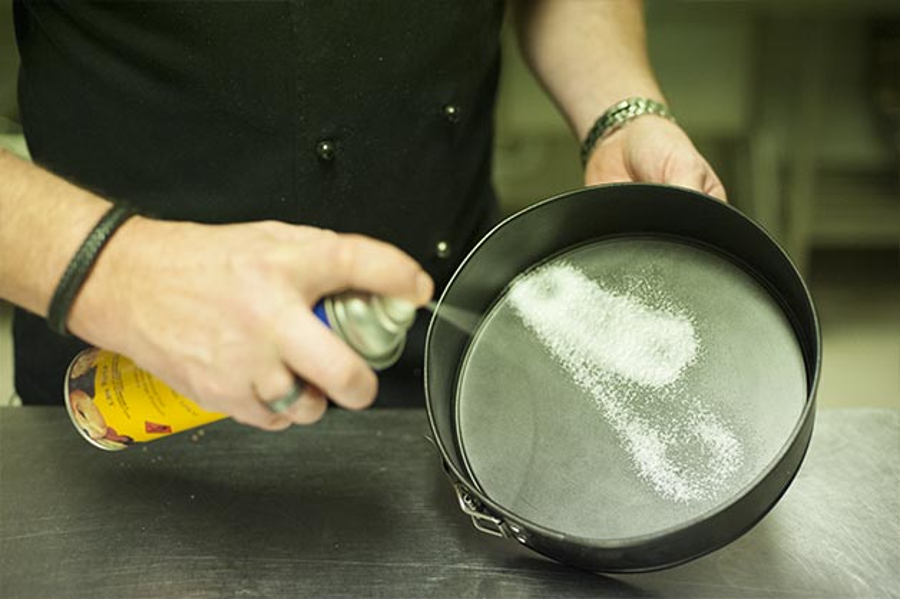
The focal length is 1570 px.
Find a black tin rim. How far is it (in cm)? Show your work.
Pixel: (687, 528)
Endpoints: (426, 350), (801, 462)
Apparent span = √((801 − 426)² + (462 − 350)²) = 391 px
True span ≈ 21.4 cm
Depth = focal length × true span ÷ apparent span = 1570 × 21.4 ÷ 391 = 85.9 cm
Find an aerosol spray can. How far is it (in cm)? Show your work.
Pixel: (165, 410)
Endpoints: (70, 416), (414, 313)
Apparent span = √((414 − 70)² + (416 − 313)²) = 359 px
True span ≈ 21.7 cm
Depth = focal length × true span ÷ apparent span = 1570 × 21.7 ÷ 359 = 94.9 cm
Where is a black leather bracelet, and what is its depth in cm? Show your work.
Pixel: (83, 265)
Endpoints: (49, 326), (121, 204)
Apparent span = √((121 − 49)² + (326 − 204)²) = 142 px
True span ≈ 7.8 cm
Depth = focal length × true span ÷ apparent span = 1570 × 7.8 ÷ 142 = 86.2 cm
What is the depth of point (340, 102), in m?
1.087
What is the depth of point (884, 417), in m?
1.112
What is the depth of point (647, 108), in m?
1.136
